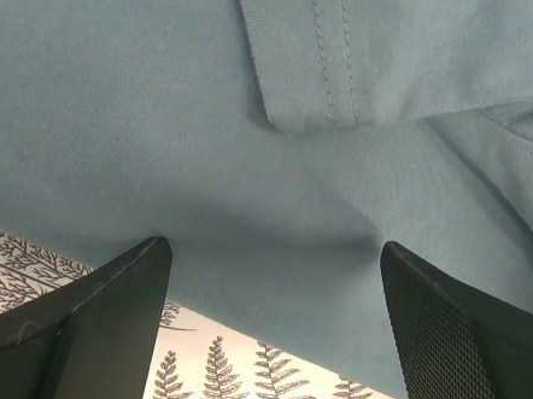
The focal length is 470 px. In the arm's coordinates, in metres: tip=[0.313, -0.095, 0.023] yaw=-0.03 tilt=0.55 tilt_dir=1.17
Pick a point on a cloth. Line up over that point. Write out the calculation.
Cloth: pixel (282, 88)
Spot straight below the gripper: (266, 241)
Gap right in the image ≈ 0.004 m
Gap up in the image ≈ 0.050 m
Image right, in the arm's axes = (cos(yaw), sin(yaw)) = (cos(-0.03), sin(-0.03)) = (1.000, -0.030)
Image up, in the arm's axes = (-sin(yaw), cos(yaw)) = (0.030, 1.000)
Move = gap right * image right + gap up * image up = 0.004 * (1.000, -0.030) + 0.050 * (0.030, 1.000) = (0.005, 0.050) m
Goal = tip + move = (0.313, -0.095) + (0.005, 0.050) = (0.318, -0.045) m
Distance to move = sqrt(0.005^2 + 0.050^2) = 0.050 m
Lined up before the move (within 0.02 m)? 0.050 >= 0.02, so no
